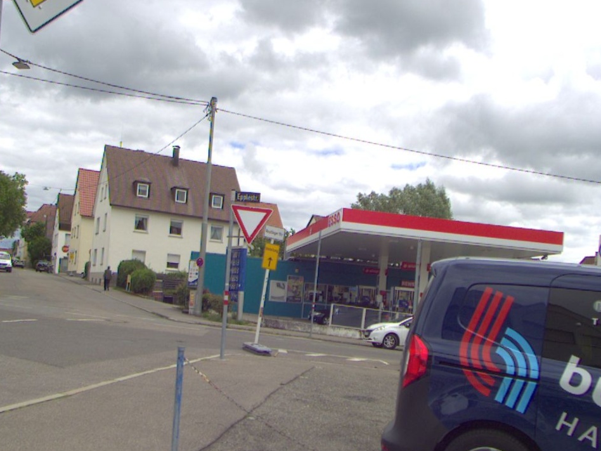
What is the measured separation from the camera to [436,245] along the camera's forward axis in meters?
32.4

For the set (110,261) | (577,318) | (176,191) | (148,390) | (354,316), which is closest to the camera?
(577,318)

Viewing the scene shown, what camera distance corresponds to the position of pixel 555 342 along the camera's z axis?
4.07 metres

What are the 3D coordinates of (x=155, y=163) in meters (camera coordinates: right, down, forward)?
(-13.35, -5.40, 57.80)

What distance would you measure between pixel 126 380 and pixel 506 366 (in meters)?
5.61

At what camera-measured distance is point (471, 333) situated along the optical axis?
427cm

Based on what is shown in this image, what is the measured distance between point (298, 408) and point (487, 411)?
361cm

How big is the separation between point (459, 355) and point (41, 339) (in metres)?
9.76

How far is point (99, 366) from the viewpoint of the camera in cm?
932

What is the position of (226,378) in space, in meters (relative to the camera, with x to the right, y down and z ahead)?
(-1.10, 2.15, 8.95)

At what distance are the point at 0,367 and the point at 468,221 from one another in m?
25.1

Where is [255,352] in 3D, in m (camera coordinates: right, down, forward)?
(-1.14, 3.04, 15.30)

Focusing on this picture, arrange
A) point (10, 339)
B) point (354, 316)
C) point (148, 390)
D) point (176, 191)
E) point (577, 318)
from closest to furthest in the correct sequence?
point (577, 318) → point (148, 390) → point (10, 339) → point (354, 316) → point (176, 191)

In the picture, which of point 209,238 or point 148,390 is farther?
point 209,238

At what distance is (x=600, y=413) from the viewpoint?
387 cm

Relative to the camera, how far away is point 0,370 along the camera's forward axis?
793 centimetres

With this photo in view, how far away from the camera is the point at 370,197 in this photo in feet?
187

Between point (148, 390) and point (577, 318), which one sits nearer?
point (577, 318)

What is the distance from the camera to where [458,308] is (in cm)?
437

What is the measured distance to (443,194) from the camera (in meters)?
56.0

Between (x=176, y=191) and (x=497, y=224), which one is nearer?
(x=497, y=224)

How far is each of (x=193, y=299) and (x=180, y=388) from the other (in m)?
22.2

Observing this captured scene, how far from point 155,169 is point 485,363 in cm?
5515
